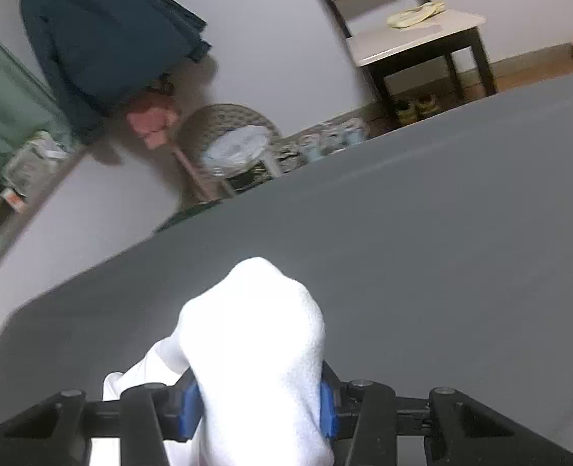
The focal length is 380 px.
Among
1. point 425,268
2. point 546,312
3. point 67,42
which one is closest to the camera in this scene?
point 546,312

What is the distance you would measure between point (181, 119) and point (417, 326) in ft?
4.989

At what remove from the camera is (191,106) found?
1.564m

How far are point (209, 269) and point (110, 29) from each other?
104.8 centimetres

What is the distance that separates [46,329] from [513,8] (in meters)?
2.004

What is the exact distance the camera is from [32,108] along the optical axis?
3.616ft

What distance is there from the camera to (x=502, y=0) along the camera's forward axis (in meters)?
1.240

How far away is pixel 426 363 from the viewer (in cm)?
25.7

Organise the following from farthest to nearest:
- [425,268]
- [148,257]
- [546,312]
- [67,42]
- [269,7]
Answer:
[269,7], [67,42], [148,257], [425,268], [546,312]

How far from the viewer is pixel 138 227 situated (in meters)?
1.447

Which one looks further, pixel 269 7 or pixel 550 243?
pixel 269 7

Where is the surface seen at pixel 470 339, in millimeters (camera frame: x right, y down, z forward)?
(139, 76, 254)

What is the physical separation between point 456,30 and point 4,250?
1.448 meters

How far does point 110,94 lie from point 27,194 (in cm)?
49.0

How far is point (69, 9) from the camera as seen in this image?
3.162 ft

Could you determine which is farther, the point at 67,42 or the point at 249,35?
the point at 249,35

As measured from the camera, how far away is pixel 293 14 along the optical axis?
1351mm

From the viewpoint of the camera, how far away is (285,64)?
1.477 metres

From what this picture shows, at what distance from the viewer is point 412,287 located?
31.4cm

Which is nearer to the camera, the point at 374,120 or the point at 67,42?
the point at 67,42

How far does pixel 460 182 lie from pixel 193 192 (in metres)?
1.438

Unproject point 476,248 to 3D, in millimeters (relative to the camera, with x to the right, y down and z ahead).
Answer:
(168, 10, 309)

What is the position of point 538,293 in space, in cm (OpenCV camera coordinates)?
(19.8, 4.1, 24.8)
